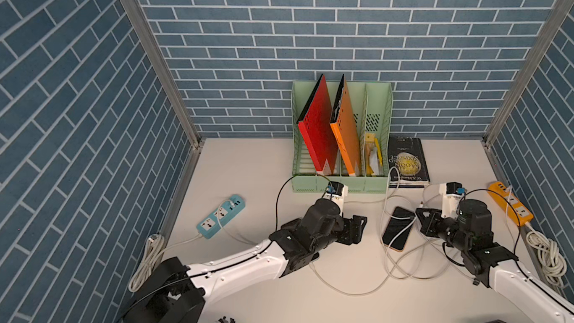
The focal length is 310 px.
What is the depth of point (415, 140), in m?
1.204
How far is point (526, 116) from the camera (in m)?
1.054
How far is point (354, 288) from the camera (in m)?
0.864
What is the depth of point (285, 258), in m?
0.574
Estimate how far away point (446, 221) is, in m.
0.753
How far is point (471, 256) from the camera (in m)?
0.644
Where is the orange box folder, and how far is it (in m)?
(343, 123), 0.911 m
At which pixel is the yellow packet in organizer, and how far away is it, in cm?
(373, 156), 111.9 cm
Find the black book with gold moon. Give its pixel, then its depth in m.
(405, 154), 1.152 m
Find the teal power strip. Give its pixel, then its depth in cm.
(209, 225), 95.5 cm
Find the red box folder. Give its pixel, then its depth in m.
(316, 126), 0.860 m
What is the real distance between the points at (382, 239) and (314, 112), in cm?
43.2
